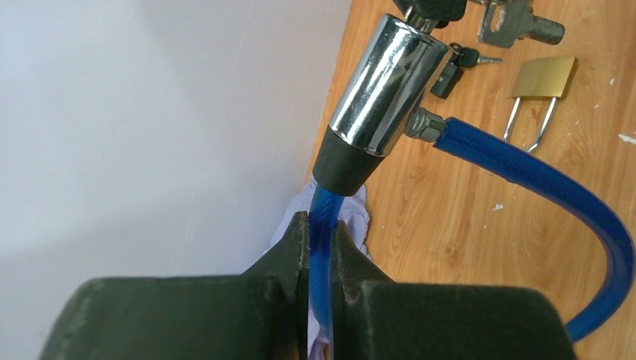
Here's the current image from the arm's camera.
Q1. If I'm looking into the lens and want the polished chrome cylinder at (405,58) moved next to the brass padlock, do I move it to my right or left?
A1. left

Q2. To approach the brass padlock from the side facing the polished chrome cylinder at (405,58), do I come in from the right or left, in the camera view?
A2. left

